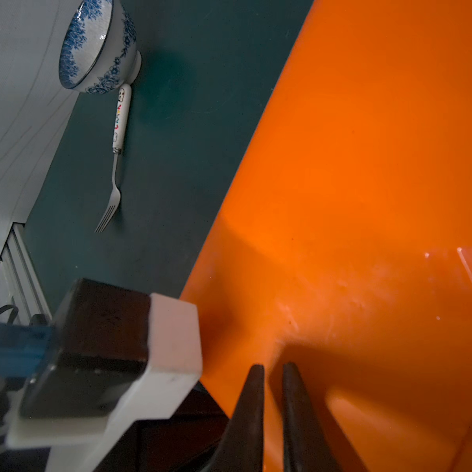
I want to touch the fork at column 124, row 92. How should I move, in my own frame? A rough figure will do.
I'd say 18 cm left, 8 cm up and 31 cm forward.
